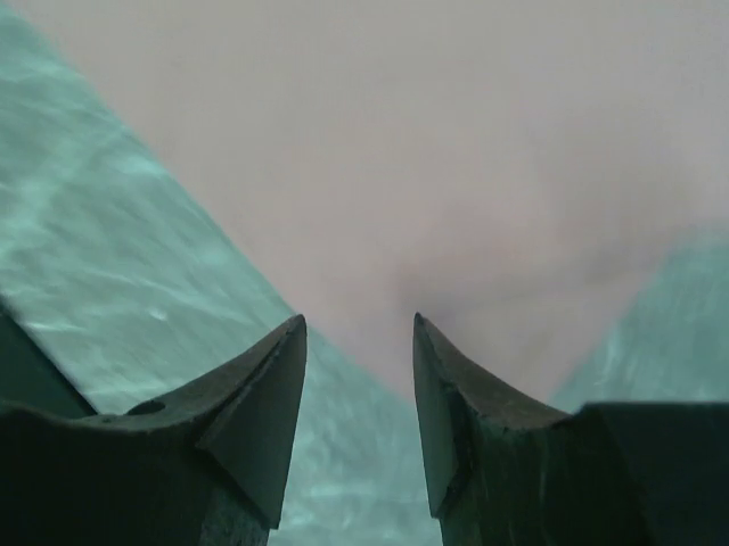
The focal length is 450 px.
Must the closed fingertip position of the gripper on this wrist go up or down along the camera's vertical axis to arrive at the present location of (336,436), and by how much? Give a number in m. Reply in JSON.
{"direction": "down", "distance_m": 0.085}

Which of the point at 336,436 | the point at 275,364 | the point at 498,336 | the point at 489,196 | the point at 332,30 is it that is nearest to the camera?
the point at 275,364

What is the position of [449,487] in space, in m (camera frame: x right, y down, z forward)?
(0.013, 0.037, 0.076)

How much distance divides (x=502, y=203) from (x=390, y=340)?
0.099 meters

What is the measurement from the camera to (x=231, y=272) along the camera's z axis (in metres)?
0.250

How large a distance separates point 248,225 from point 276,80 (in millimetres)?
76

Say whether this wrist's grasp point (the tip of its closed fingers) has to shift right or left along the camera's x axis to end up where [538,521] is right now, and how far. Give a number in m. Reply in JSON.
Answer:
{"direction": "right", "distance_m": 0.022}

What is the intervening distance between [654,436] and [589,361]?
0.256 m

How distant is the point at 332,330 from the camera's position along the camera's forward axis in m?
0.259

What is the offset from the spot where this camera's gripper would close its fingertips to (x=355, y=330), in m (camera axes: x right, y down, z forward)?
(-0.005, 0.016, 0.109)

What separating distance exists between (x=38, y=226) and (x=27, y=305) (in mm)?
49

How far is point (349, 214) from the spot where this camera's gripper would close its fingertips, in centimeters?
10.3

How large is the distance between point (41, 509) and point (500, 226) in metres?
0.228

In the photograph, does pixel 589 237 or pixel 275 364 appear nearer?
pixel 275 364

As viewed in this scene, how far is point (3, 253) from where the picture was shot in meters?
0.250

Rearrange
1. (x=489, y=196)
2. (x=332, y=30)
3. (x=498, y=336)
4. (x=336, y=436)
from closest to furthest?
(x=332, y=30), (x=489, y=196), (x=498, y=336), (x=336, y=436)

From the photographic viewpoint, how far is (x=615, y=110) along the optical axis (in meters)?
0.223

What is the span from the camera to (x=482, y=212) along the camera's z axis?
0.781ft

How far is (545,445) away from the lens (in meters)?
0.042

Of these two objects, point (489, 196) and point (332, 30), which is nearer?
point (332, 30)

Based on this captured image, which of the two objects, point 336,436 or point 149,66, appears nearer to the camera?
point 149,66

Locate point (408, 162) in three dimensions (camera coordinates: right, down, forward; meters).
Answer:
(0.018, -0.056, 0.231)

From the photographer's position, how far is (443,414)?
0.080m

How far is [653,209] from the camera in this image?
0.236 m

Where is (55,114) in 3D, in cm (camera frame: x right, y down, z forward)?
(-16.5, -8.1, 22.9)

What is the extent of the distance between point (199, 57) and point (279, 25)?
0.043 m

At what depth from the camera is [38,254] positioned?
0.820 feet
